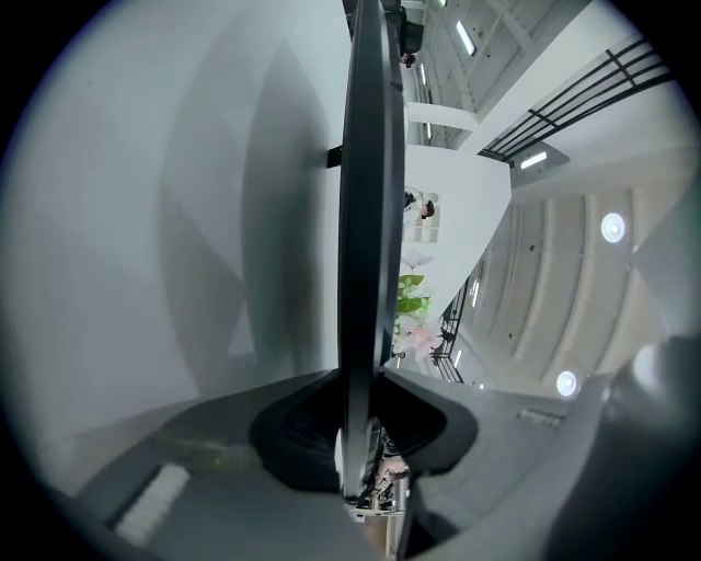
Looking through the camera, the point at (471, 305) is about 6.2 m away.
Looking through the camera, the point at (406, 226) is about 2.7 m away.
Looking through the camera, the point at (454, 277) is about 2.9 m away.
